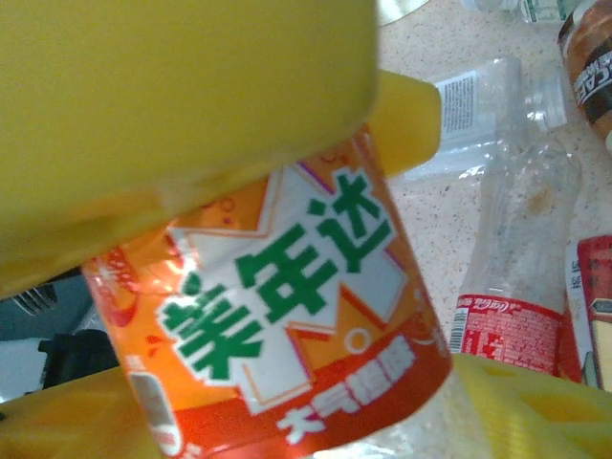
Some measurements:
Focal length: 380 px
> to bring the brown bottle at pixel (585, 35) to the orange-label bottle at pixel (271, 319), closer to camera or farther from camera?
closer
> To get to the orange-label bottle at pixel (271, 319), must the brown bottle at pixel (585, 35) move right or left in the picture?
left
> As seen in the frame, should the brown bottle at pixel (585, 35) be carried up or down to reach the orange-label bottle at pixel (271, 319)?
down
